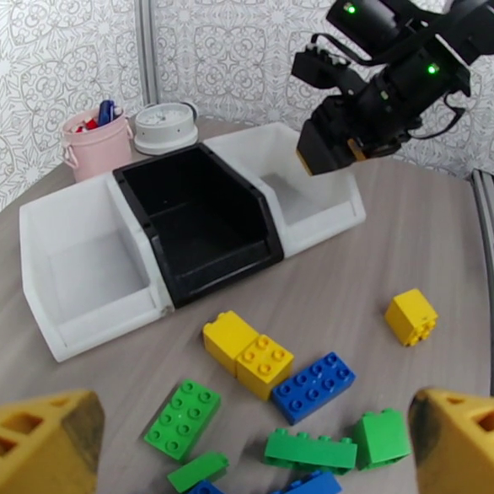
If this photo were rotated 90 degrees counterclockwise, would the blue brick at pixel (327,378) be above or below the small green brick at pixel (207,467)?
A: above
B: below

A

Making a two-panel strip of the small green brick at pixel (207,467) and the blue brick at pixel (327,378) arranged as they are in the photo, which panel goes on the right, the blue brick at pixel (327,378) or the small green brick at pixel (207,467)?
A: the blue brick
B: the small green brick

A

